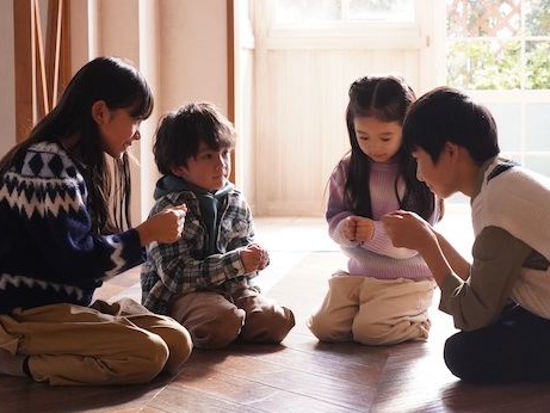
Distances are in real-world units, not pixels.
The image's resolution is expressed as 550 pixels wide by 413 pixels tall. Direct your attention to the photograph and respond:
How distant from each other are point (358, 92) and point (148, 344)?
78cm

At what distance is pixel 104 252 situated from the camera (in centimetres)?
208

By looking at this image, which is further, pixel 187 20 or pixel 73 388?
pixel 187 20

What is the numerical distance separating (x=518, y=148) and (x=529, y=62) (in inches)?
18.3

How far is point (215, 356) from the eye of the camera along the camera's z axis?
2281mm

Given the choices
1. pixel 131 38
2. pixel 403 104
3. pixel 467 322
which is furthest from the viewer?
pixel 131 38

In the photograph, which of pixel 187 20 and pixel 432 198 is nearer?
pixel 432 198

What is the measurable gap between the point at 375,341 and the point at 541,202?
2.12 ft

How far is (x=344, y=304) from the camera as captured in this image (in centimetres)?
246

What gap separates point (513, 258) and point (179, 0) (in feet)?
9.08

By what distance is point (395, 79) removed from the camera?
2.39m

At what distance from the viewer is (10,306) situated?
209cm

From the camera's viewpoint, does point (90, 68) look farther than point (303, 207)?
No

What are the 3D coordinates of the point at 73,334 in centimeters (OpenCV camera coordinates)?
(-41, 26, 207)

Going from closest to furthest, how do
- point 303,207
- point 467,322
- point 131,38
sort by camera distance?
1. point 467,322
2. point 131,38
3. point 303,207

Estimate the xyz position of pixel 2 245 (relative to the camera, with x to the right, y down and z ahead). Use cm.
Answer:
(-55, 8, 207)

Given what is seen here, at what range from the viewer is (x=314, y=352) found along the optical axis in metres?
2.32

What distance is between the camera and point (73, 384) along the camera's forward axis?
2049 mm

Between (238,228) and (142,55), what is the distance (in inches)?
68.1

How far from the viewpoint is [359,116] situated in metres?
2.38

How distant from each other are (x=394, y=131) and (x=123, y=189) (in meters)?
0.65

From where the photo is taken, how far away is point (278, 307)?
2.43 m

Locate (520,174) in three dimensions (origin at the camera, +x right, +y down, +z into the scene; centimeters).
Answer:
(48, -6, 193)
